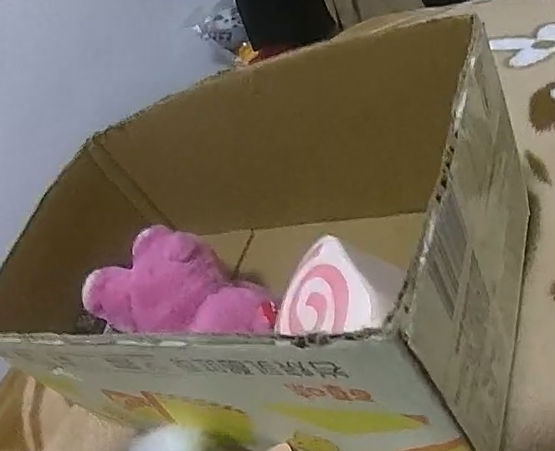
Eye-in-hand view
Input: Work out whether point <479, 305> or point <513, 177> is the more distant one.
Output: point <513, 177>
Input: Need depth of point <524, 71> from the camera. In mm, please. A rough figure will do.
Output: 338 mm
Input: What's the range from the camera to point <10, 358> (mm)? A rough figure will do.
Output: 236 mm
